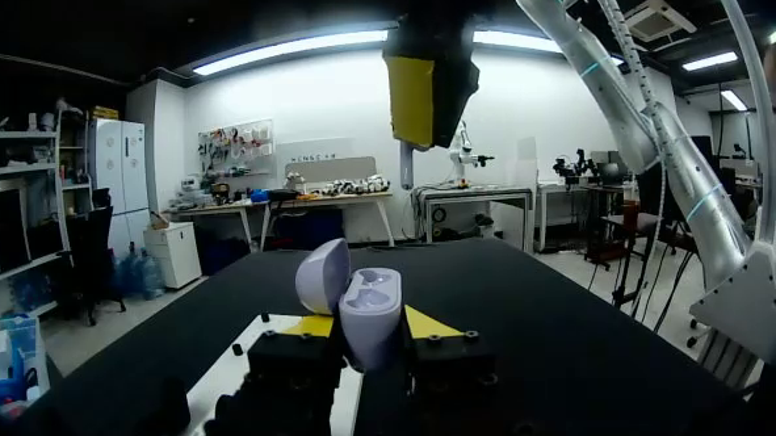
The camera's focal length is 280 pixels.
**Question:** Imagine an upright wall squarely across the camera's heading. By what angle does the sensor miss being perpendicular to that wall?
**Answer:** 79 deg.

